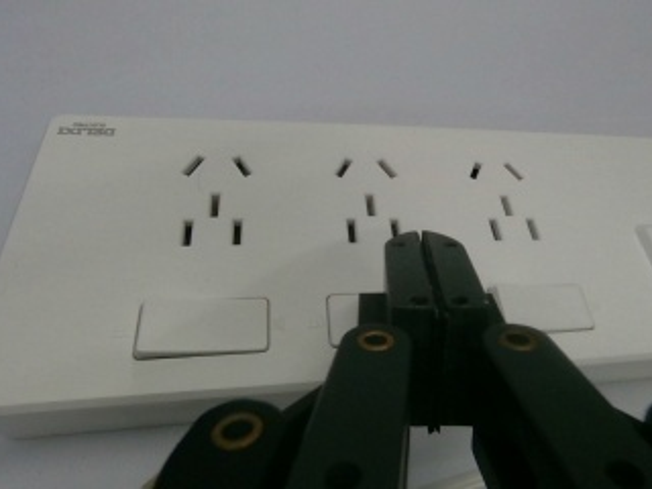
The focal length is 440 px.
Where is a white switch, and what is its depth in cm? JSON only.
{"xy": [202, 327], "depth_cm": 10.2}
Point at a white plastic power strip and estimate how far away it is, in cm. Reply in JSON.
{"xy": [202, 229], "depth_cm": 11.7}
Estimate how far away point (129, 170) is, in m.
0.123
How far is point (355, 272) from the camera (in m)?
0.117
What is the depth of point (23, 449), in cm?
10.4
